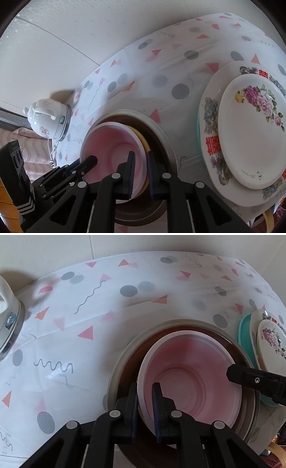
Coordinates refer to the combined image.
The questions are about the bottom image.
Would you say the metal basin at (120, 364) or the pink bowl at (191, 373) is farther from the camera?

the pink bowl

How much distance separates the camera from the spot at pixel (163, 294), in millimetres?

roughly 230 millimetres

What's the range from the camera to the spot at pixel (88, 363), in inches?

roughly 6.9 inches

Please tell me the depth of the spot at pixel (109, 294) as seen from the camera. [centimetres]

roughly 22.1 centimetres

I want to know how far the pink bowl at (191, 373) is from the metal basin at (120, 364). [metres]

roughly 0.090 metres

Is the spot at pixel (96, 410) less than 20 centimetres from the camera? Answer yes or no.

yes

